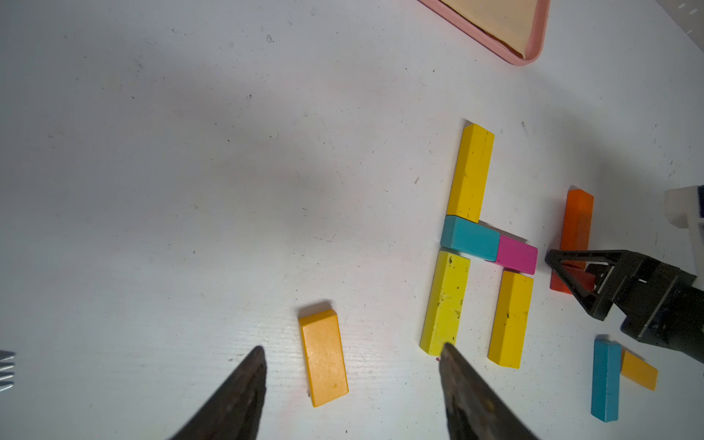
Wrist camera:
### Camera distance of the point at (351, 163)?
21.3 centimetres

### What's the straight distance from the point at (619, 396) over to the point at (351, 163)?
48.1 centimetres

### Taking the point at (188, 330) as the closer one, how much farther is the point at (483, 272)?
9.2 centimetres

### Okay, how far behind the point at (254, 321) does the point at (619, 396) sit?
15.7 centimetres

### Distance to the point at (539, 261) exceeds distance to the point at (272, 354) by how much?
10.5 centimetres

